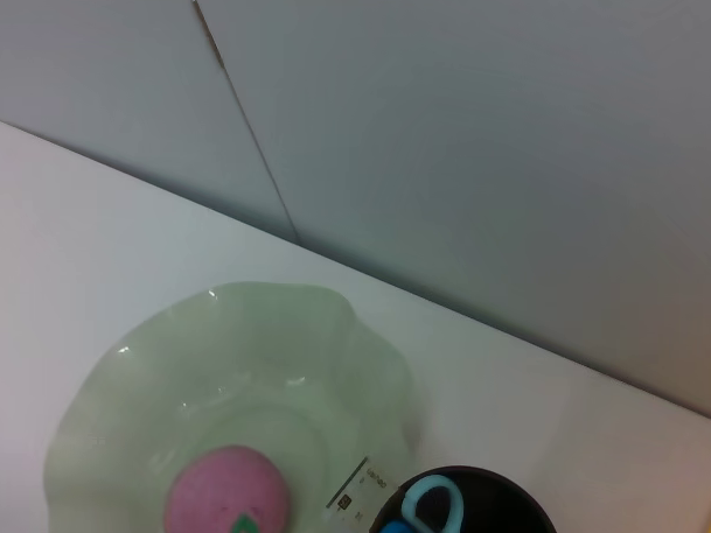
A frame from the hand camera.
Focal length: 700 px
point column 536, row 86 depth (from camera):
29.4 cm
more distant of point column 659, row 223 / point column 571, row 373:
point column 571, row 373
point column 445, row 103 distance from lens:
33.2 cm
camera range to point column 378, row 106:
36.2 cm
